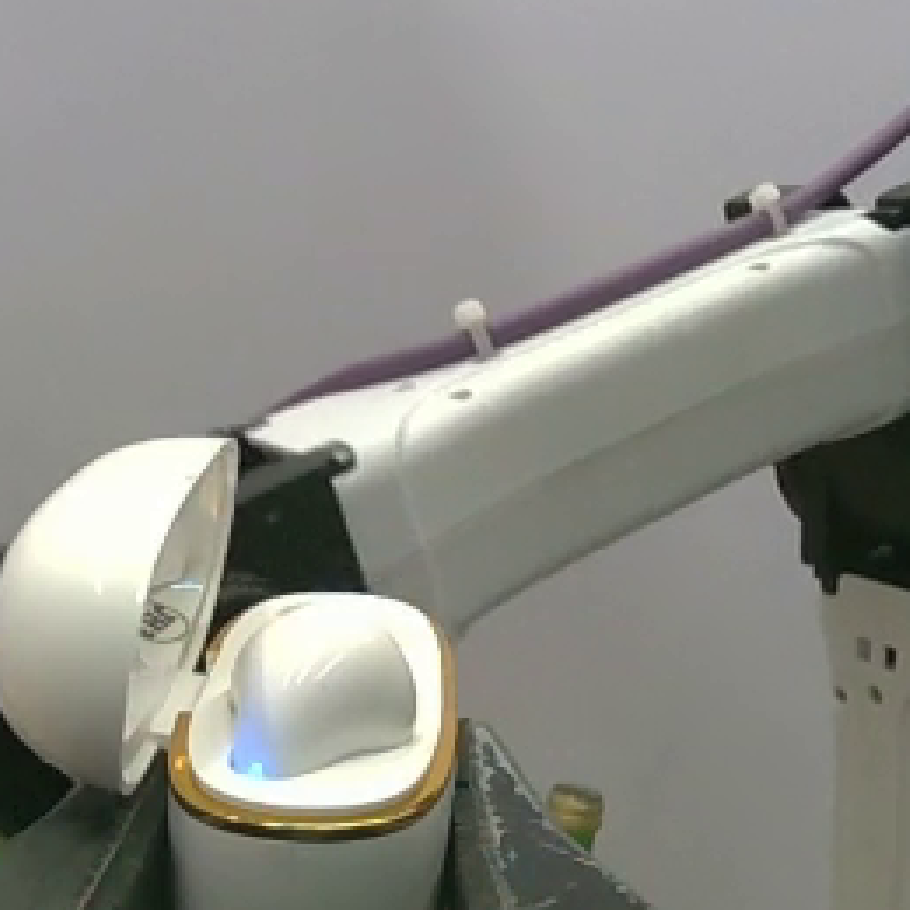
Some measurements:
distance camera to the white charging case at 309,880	0.10 m.
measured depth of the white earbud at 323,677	0.10 m.
